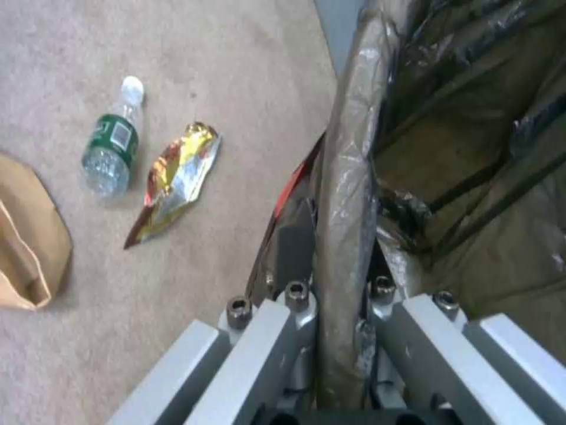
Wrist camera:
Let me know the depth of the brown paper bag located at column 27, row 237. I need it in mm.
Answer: 330 millimetres
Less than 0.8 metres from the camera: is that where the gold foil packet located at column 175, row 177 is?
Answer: yes
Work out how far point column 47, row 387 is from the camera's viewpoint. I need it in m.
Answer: 0.320 metres
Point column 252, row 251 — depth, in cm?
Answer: 46.5 centimetres
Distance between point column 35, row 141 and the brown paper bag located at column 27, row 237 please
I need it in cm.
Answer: 13.3 centimetres
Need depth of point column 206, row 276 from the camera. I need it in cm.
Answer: 42.4 centimetres
